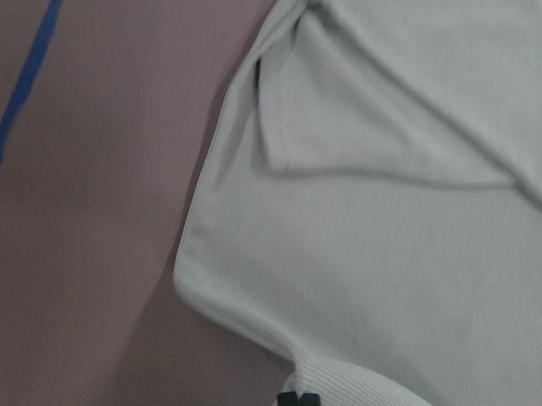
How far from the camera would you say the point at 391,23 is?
32.7cm

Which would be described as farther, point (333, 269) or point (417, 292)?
point (417, 292)

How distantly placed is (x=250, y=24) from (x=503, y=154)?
0.829 ft

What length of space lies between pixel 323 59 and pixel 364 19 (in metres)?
0.050

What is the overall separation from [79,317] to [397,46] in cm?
32.4

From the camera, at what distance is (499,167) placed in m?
0.357

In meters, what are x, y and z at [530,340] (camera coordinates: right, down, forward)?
(0.246, 0.129, 0.372)

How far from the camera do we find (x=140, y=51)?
279 millimetres

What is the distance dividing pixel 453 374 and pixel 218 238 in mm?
243

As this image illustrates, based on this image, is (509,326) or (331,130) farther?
(509,326)

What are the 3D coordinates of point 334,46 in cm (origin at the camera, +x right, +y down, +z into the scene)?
(5.0, -12.7, 31.5)

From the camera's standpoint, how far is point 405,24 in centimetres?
33.0

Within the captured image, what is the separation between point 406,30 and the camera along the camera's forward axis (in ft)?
1.085

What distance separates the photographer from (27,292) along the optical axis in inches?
10.42

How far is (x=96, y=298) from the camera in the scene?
27.6cm

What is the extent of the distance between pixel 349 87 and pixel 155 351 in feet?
0.825

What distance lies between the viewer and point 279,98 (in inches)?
11.96

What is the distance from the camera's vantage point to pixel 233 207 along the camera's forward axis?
0.973ft

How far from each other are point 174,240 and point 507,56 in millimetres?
336

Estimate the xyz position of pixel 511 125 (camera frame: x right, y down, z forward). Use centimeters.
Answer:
(22.1, -7.4, 36.2)

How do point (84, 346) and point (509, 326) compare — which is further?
point (509, 326)

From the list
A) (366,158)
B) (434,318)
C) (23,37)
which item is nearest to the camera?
(23,37)

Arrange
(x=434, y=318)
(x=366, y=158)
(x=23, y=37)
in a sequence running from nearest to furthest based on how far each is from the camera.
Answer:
(x=23, y=37), (x=366, y=158), (x=434, y=318)
